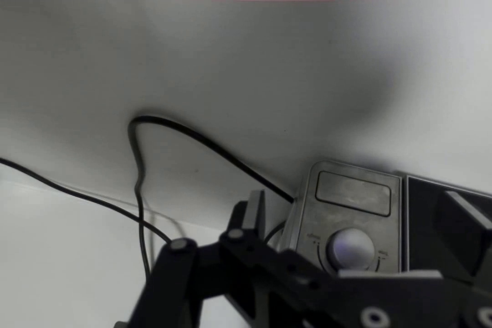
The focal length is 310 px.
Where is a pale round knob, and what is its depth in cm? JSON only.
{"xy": [351, 246], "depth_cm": 21.4}
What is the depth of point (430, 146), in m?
0.244
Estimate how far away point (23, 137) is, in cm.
37.0
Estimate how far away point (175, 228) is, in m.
0.519
